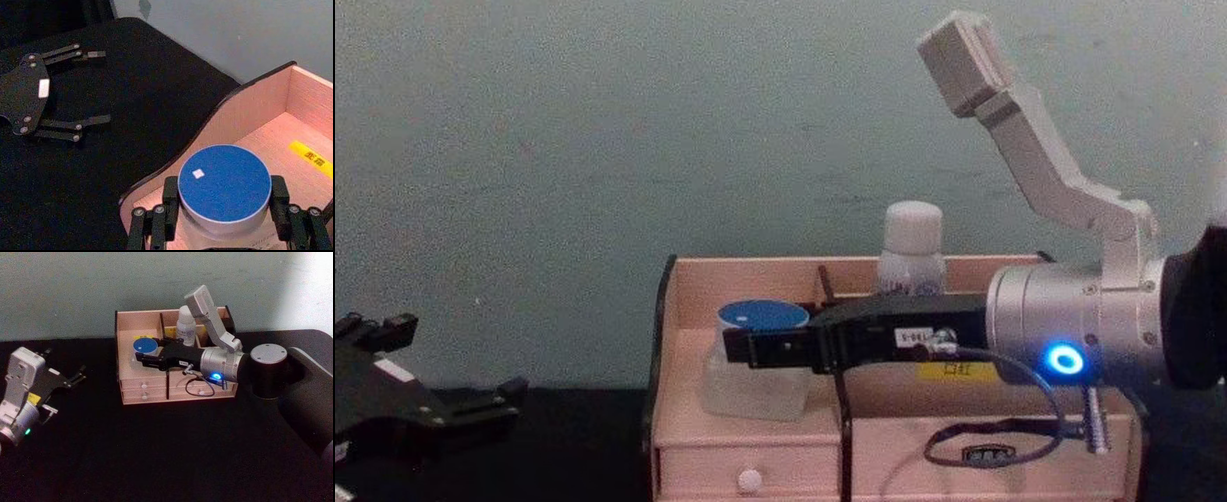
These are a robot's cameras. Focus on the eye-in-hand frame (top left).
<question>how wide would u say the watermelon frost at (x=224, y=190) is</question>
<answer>46 millimetres</answer>
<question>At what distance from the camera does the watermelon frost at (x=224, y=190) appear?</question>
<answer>145 millimetres</answer>
